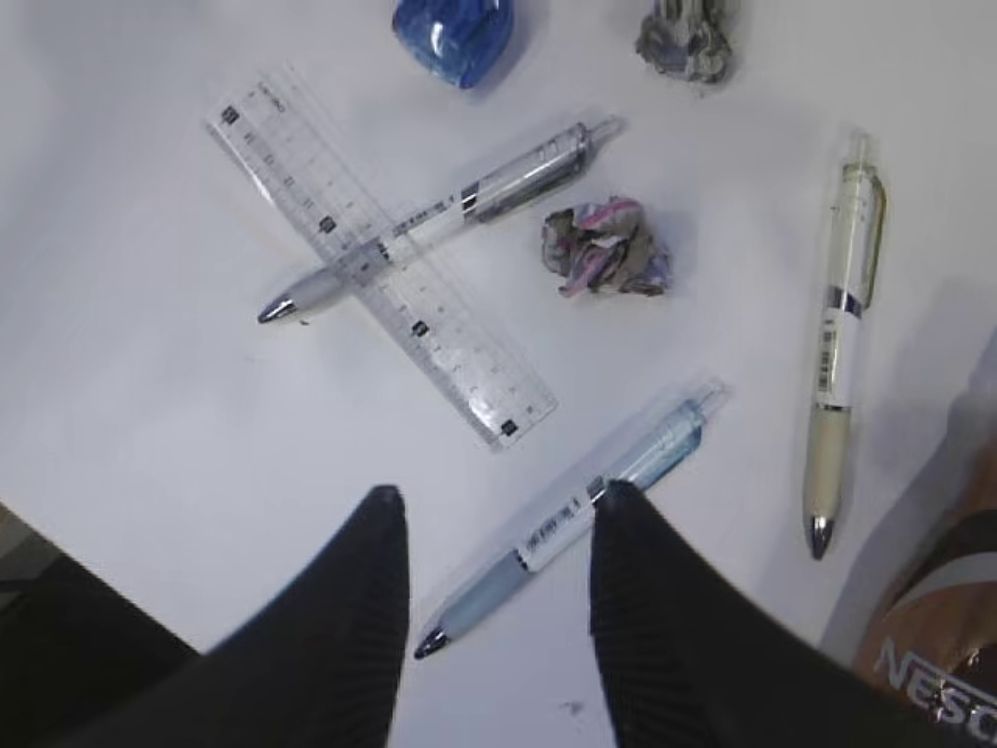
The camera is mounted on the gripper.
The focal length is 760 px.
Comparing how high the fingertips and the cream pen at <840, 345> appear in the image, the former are lower.
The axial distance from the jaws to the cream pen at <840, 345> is 138 mm.
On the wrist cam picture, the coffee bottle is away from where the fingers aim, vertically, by 101 mm down.
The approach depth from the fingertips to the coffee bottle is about 74 mm.
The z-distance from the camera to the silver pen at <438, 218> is 278 mm.
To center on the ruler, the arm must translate left.
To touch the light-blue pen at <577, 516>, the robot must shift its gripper 32 mm to the right, 98 mm down and 126 mm forward.
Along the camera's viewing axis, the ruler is 279 mm out.
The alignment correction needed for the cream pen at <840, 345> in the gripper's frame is 122 mm to the right and 37 mm down.
